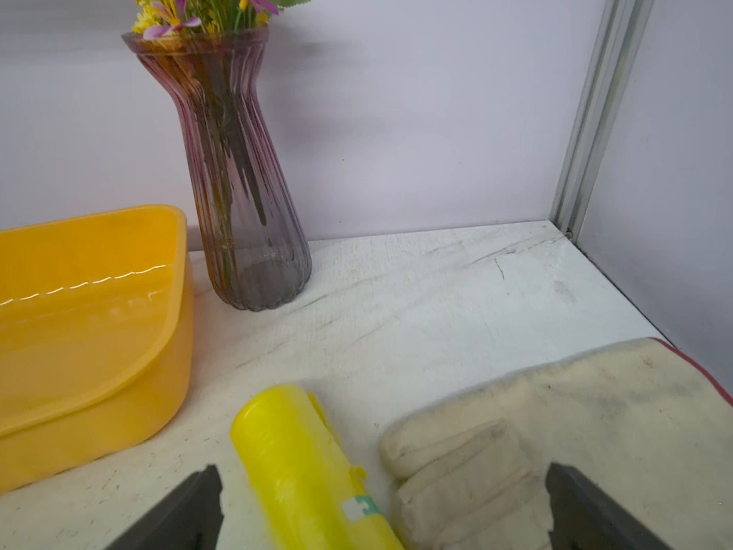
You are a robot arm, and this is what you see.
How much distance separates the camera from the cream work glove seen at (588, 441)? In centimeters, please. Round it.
The z-distance from the camera to the cream work glove seen at (588, 441) is 23 centimeters.

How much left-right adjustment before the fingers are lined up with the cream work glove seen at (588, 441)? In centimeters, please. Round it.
The left-right offset of the cream work glove seen at (588, 441) with respect to the end effector is 14 centimeters right.

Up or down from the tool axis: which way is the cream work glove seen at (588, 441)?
To aim directly at the cream work glove seen at (588, 441), the end effector must shift, in its own frame, down.

